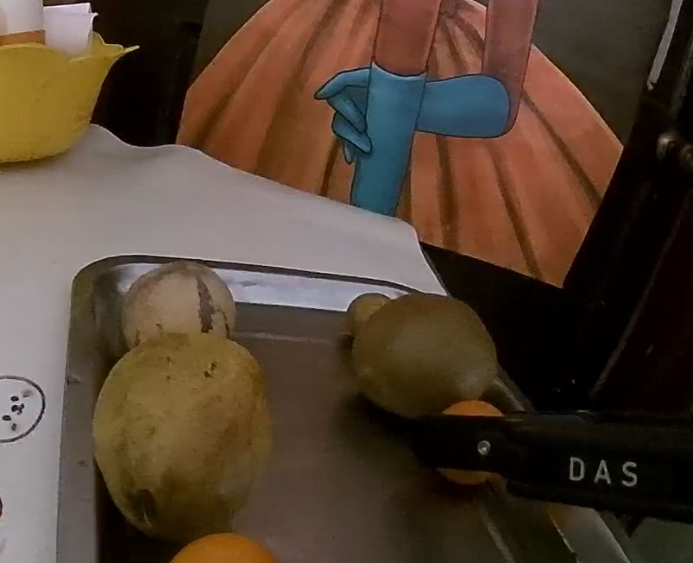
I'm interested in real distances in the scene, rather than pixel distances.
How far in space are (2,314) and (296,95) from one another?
0.61m

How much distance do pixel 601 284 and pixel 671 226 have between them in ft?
0.50

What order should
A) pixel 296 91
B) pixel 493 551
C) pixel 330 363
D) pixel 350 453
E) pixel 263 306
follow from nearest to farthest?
1. pixel 493 551
2. pixel 350 453
3. pixel 330 363
4. pixel 263 306
5. pixel 296 91

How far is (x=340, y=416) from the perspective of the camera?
0.866 ft

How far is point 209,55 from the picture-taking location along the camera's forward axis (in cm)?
76.6

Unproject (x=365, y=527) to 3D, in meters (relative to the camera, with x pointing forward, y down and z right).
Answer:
(0.208, 0.083, 0.008)

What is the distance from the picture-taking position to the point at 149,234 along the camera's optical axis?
1.274 feet

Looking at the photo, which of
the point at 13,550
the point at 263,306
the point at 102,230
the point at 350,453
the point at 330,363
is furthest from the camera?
the point at 102,230

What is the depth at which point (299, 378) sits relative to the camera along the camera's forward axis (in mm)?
281

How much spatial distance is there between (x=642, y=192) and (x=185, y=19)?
0.68 metres

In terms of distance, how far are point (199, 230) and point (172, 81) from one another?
43.6 centimetres

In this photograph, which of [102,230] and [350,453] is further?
[102,230]

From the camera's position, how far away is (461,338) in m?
0.27

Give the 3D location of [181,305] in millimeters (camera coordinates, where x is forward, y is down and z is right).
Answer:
(244, 9, -64)

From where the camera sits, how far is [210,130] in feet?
2.64

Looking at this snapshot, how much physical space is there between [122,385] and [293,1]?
698mm

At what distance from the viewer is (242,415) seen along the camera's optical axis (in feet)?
0.55

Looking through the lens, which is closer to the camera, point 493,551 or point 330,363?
point 493,551

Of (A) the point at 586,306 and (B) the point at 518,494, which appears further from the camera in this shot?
(A) the point at 586,306

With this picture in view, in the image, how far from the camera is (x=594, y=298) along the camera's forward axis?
38.14 inches

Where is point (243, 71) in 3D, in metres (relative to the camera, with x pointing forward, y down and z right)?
(0.780, -0.271, -0.118)

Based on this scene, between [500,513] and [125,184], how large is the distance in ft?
1.18

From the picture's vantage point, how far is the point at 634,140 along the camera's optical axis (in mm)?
871
